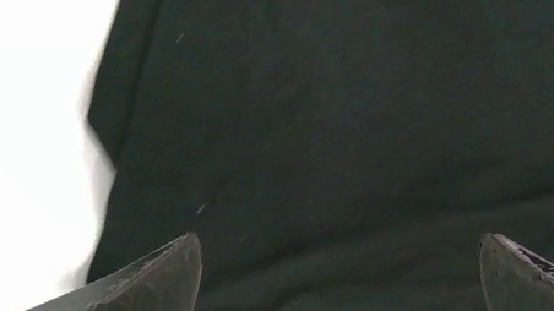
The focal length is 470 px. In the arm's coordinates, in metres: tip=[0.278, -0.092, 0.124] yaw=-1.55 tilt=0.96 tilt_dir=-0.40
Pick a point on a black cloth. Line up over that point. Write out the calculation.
Black cloth: at (352, 85)
Spot straight below the gripper: (238, 215)
Error right in the picture ~ 0.070 m
Error up in the picture ~ 0.073 m
Picture right, in the arm's axes = (cos(yaw), sin(yaw)) = (cos(-1.55), sin(-1.55)) = (0.021, -1.000)
Picture up, in the arm's axes = (-sin(yaw), cos(yaw)) = (1.000, 0.021)
Move = error right * picture right + error up * picture up = 0.070 * (0.021, -1.000) + 0.073 * (1.000, 0.021) = (0.074, -0.068) m
Target = tip + move = (0.278, -0.092) + (0.074, -0.068) = (0.352, -0.160) m
Distance to move = sqrt(0.074**2 + (-0.068)**2) = 0.100 m
Lined up before the move (within 0.02 m)? 0.100 >= 0.02, so no
